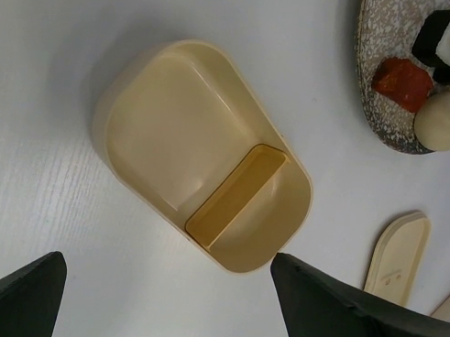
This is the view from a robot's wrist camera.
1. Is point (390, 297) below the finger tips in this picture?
yes
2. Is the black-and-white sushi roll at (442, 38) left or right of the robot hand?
right
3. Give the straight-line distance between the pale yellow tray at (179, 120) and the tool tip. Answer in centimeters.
14.4
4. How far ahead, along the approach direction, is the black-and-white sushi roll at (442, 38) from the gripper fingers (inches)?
9.2
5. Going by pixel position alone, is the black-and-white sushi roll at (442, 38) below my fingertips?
no
